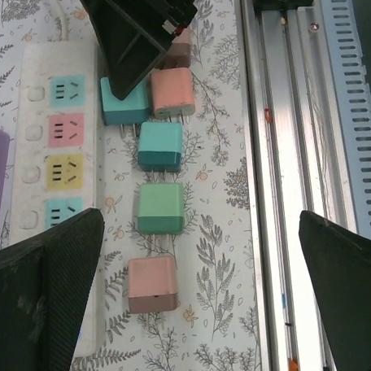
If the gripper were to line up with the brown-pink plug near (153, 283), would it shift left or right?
left
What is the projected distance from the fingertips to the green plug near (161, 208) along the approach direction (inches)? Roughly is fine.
about 3 inches
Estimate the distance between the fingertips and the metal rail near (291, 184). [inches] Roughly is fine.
about 8 inches
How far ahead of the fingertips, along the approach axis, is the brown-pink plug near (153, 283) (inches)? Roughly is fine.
about 1 inch
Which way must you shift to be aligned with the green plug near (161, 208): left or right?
left
